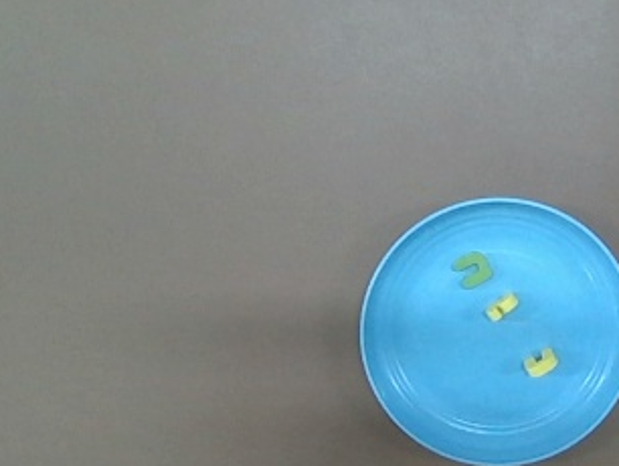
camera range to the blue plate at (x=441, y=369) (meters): 0.568
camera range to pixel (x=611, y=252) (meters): 0.542
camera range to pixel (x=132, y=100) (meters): 0.595
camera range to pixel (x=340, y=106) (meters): 0.567
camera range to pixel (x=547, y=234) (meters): 0.540
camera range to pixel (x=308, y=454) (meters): 0.602
